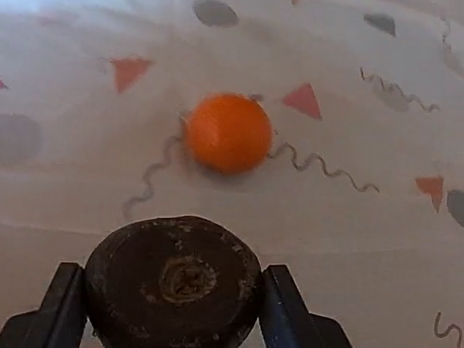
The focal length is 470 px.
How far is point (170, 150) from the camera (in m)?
0.225
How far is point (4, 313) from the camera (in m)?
0.157
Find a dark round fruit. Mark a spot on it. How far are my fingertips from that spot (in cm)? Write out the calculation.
Where the fingertips would meet: at (169, 274), depth ≈ 13.1 cm
Dark round fruit: at (173, 289), depth ≈ 10.1 cm
Ahead = object depth - fingertip depth = 10.1 - 13.1 = -3.0 cm
Right of the fingertips ≈ 0.1 cm
Down from the fingertips ≈ -0.4 cm
Straight-line distance = √(ahead² + right² + down²) = √((-3.0)² + 0.1² + (-0.4)²) = 3.0 cm
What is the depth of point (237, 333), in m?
0.100
